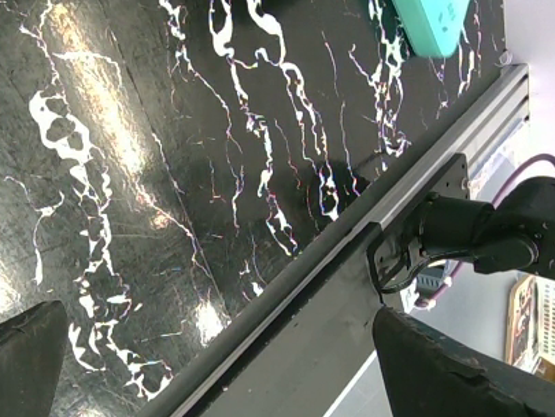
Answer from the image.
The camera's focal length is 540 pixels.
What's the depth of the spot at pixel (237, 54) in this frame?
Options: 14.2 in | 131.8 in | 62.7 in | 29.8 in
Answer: 14.2 in
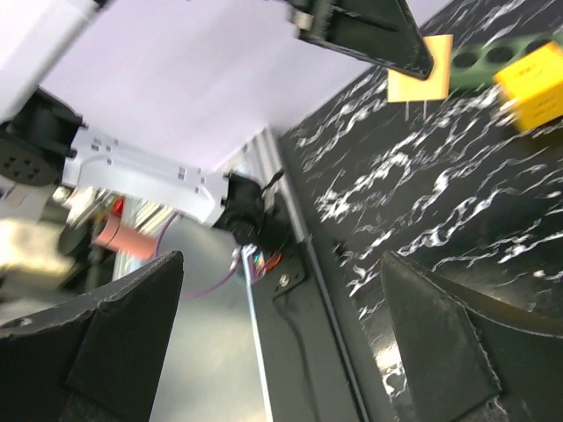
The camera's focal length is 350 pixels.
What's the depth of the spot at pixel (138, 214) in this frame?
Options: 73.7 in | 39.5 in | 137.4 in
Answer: 39.5 in
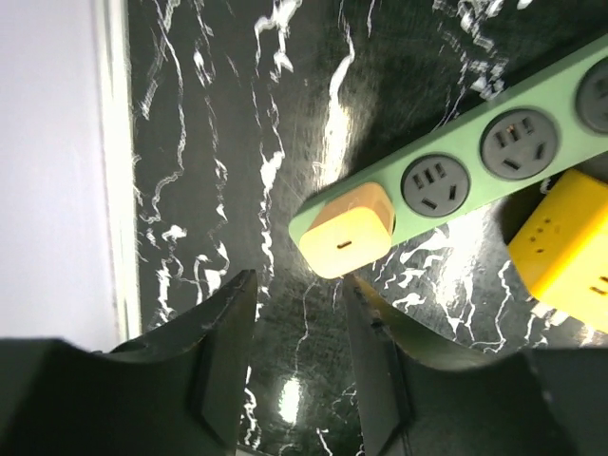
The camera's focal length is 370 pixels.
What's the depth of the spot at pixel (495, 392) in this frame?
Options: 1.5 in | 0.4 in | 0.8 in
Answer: 1.5 in
